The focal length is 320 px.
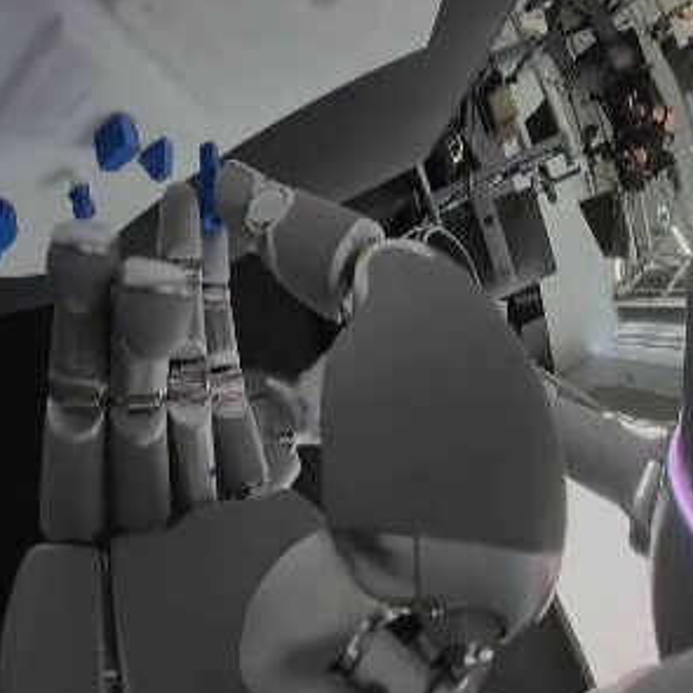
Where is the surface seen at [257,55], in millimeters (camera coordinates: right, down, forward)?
(-42, -126, 135)

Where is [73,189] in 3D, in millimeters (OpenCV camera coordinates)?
(-155, -73, 126)

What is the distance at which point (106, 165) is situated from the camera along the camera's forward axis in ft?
0.37

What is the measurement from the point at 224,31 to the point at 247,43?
18 millimetres

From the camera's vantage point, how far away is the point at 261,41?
0.13 meters

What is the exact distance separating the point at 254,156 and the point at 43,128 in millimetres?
197

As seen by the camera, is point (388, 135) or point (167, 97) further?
point (388, 135)

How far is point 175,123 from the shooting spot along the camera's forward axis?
0.15 metres

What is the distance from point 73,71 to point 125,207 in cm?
15.6

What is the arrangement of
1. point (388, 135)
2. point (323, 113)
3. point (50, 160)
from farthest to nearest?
point (388, 135) → point (323, 113) → point (50, 160)

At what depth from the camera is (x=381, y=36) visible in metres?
0.17

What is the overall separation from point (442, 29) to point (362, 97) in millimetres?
87

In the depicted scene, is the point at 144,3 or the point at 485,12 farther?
the point at 485,12

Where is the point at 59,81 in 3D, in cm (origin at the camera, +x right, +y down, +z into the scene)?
(-11.5, -9.0, 7.4)

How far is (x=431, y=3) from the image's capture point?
0.15m

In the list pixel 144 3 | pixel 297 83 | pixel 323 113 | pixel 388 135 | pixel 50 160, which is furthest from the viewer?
pixel 388 135

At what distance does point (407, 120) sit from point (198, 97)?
0.956 ft

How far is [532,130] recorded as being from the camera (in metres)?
1.31

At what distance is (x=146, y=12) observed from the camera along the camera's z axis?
0.08m

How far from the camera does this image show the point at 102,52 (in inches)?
3.09

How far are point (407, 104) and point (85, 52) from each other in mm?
317

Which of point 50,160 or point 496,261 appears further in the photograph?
point 496,261

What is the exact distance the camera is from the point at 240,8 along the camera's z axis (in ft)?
0.33
